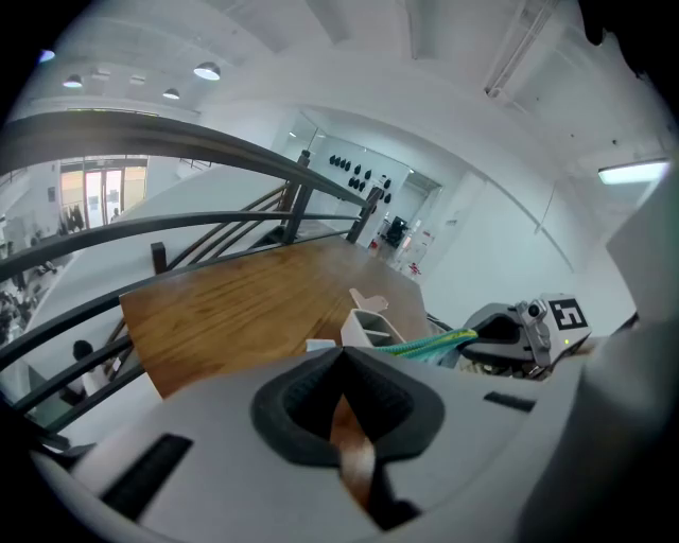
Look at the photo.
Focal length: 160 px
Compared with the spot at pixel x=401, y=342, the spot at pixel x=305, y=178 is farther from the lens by 0.4 meters.
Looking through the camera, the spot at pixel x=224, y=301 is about 0.3 meters away.
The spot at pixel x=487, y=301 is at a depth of 1.9 meters.
